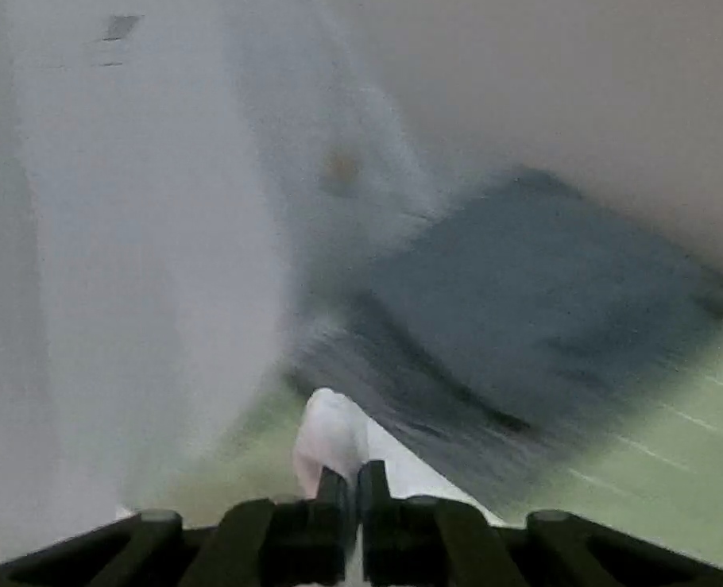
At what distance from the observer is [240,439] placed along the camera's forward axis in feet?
1.906

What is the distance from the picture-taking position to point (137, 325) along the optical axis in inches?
20.00

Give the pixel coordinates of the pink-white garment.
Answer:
[331,430]

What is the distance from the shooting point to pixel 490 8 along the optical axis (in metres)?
0.485

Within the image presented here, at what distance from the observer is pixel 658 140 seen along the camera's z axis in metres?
0.437

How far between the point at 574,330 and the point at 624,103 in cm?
20.4

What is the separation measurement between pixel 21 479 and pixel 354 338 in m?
0.334

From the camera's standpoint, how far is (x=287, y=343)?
593mm

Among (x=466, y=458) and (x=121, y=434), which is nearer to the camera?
(x=466, y=458)

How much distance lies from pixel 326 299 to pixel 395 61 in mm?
279

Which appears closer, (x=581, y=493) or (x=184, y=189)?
(x=581, y=493)

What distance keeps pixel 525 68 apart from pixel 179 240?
1.163 ft

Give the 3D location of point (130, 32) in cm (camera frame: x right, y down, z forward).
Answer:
(-20.7, -23.8, 46.9)

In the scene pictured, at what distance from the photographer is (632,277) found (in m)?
0.433

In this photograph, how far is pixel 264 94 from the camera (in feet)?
1.824

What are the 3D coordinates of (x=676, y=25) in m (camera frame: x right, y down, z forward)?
(0.233, -0.203, 0.362)

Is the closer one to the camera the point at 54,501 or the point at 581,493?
the point at 581,493

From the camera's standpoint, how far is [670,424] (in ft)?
1.246
